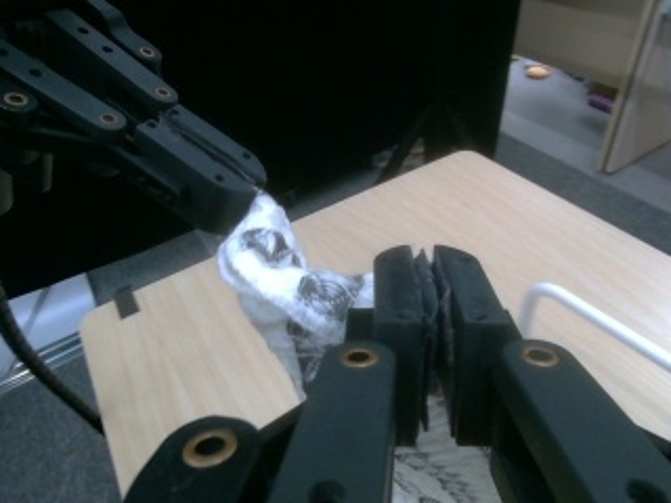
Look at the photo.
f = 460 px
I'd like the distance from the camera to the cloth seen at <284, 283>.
~11.3 cm

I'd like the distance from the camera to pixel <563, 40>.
~159.6 cm

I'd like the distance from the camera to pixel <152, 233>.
~135.9 cm

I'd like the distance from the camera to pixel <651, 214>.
~148.2 cm

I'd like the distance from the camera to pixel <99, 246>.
~128.9 cm

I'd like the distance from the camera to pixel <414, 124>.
~156.6 cm

